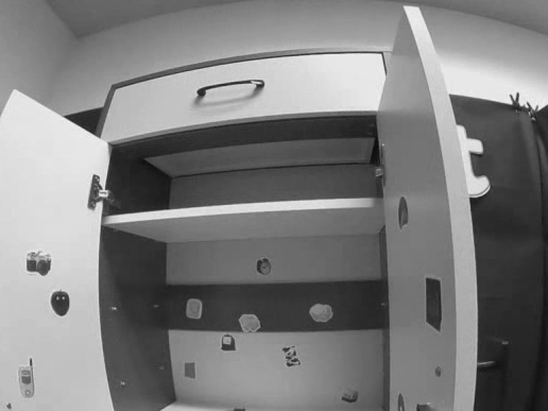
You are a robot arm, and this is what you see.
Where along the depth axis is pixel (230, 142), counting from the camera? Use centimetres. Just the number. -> 59.5
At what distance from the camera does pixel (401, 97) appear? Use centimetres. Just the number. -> 31.3
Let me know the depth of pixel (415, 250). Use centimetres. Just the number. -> 28.0
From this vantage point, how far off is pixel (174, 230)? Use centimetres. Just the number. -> 64.7
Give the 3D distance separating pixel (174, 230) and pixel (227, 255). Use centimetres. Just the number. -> 17.5
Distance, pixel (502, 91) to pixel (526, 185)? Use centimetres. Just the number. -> 45.9
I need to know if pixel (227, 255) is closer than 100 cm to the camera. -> Yes.
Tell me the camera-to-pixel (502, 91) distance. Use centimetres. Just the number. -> 104.5
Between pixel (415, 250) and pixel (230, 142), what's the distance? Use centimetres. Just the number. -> 41.2
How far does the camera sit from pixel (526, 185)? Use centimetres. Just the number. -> 91.2
